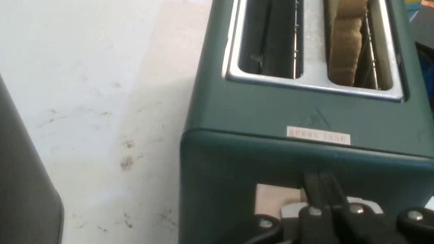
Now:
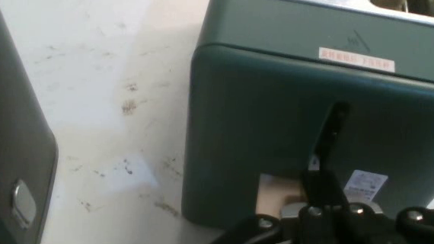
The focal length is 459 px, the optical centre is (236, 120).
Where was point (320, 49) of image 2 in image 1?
[288, 127]
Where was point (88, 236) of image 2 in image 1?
out of view
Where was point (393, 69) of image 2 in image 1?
[349, 142]
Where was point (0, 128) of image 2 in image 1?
[16, 203]
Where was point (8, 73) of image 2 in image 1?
[21, 153]
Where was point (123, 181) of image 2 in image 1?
[124, 234]
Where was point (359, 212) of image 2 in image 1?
on the gripper
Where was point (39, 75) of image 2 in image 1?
[43, 137]
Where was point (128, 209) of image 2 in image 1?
out of view
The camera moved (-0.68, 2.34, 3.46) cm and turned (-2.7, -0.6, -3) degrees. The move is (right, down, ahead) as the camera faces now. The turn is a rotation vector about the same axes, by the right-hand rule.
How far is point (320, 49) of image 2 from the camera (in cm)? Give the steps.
In image 1: (288, 127)
Lens distortion: small
Without the rotation = (288, 127) rotated by (2.7, 0.6, 3) degrees = (293, 108)
Parallax in y = 108 - 49 = 59 px
Pixels from centre = 108 - 120 = -12 px
Depth = (focal length * move down - pixels from centre * move ahead) / parallax = (459 * 2.34 - (-12) * 3.46) / 59 = (1074.06 - (-41.52)) / 59 = 1115.58 / 59 = 18.9 cm
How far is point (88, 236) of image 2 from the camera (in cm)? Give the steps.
In image 1: out of view, so can't triangulate
Depth by eye: about 28.7 cm
